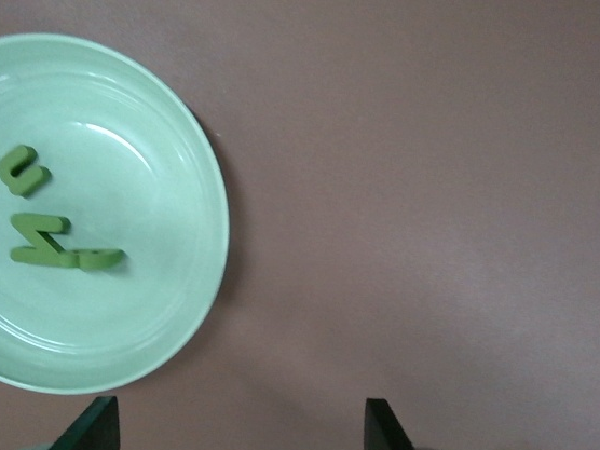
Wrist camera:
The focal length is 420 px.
how much up/down does the arm need to go, in the gripper's frame, to face the green plate near x=136, y=183 straight on
(Unit: inches) Roughly is fine. Reply in plain English. -> Should be 4 inches up.
Lateral offset, tool tip to the green plate near x=136, y=183 (inches)? Roughly is fine. Reply in plain English. -> Roughly 3 inches to the left.
